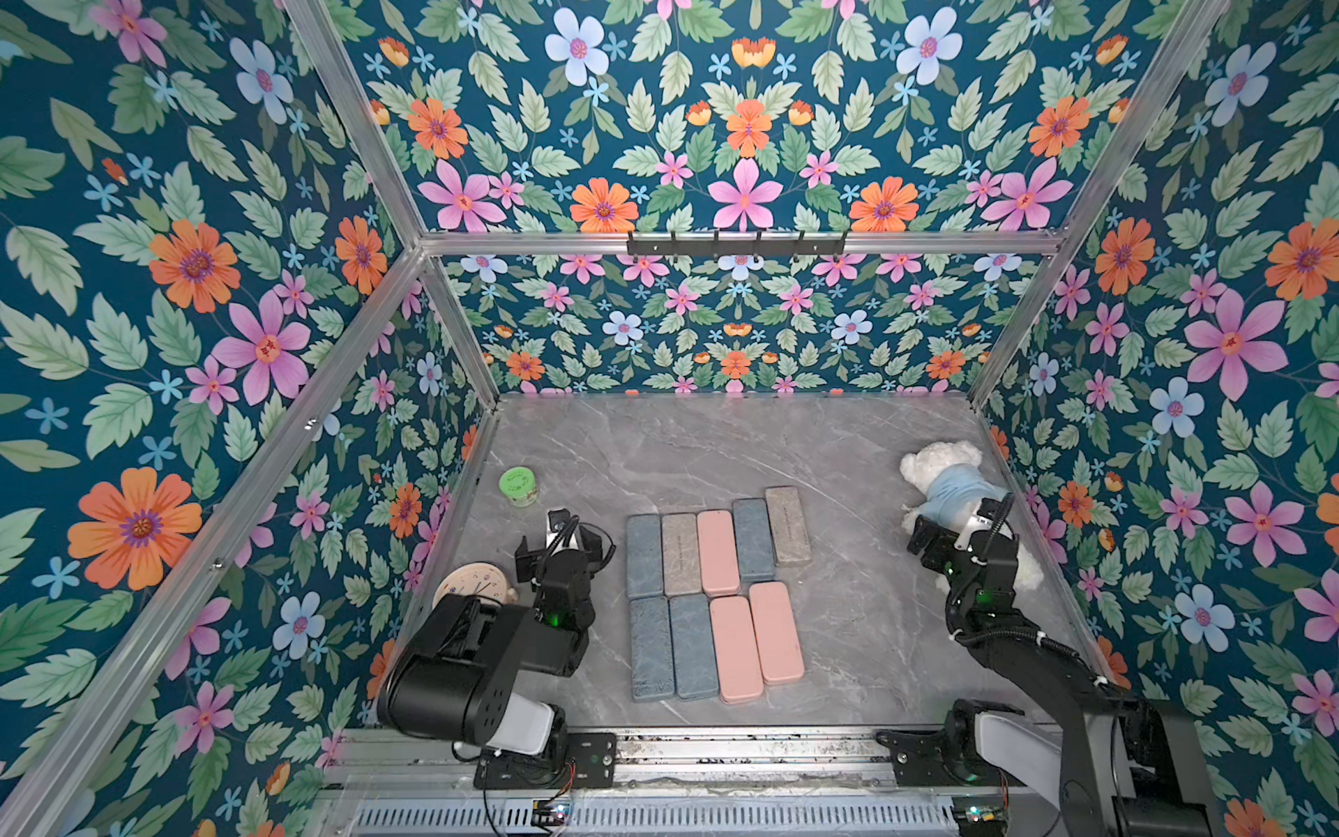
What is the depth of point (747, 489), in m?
1.05
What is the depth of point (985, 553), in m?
0.66
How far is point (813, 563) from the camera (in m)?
0.95
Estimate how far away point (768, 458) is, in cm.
111.0
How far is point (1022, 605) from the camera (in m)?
0.91
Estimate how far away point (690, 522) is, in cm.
97.5
